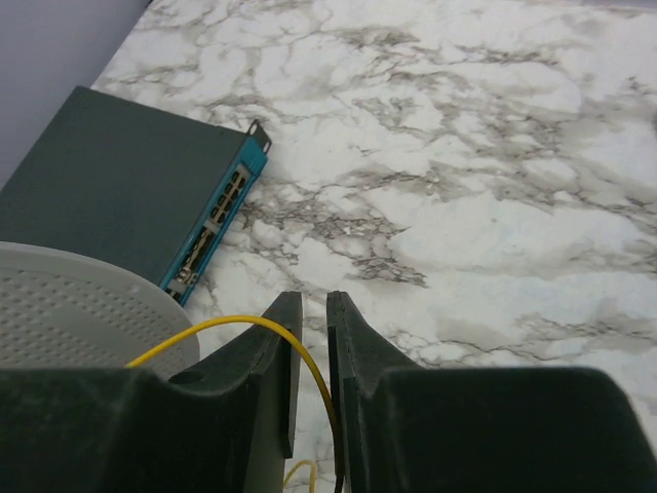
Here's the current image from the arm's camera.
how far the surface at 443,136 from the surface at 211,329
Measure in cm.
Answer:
approx 29.1 cm
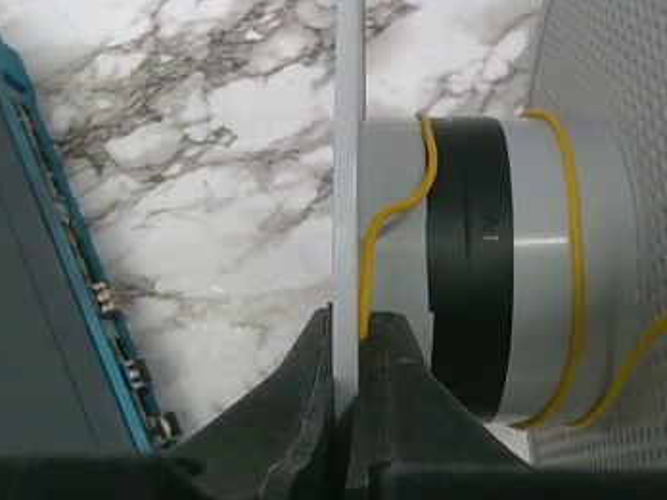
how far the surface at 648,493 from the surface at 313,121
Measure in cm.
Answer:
approx 38.1 cm
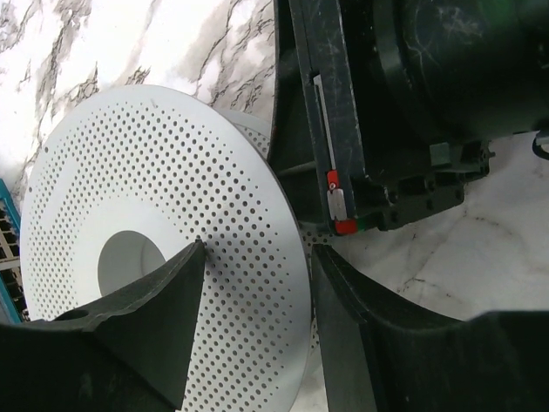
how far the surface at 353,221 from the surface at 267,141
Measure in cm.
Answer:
approx 11.9 cm
